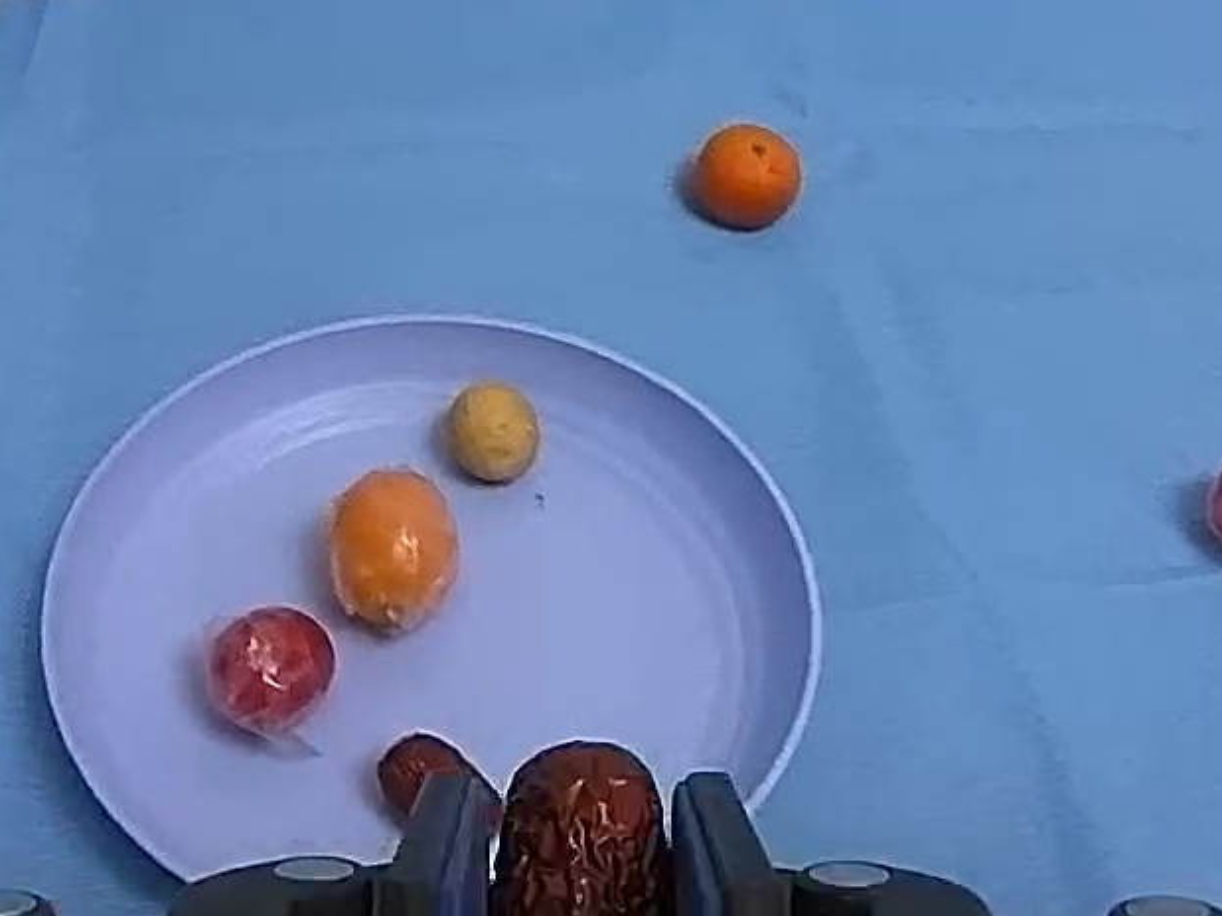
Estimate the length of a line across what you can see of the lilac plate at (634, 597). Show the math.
Physical size ≈ 20.5 cm
Opposite edges: (43, 637), (797, 528)
Size in the image = √((797 - 43)² + (637 - 528)²) = 762 px
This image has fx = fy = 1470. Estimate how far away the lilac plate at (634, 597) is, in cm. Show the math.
Depth = focal length × physical size / size in the image = 1470 × 20.5 / 762 = 39.5 cm
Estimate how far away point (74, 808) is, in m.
0.342
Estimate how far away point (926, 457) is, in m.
0.457
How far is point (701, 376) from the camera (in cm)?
47.7
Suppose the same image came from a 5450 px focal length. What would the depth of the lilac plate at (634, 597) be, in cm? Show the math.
Depth = focal length × physical size / size in the image = 5450 × 20.5 / 762 = 146.6 cm
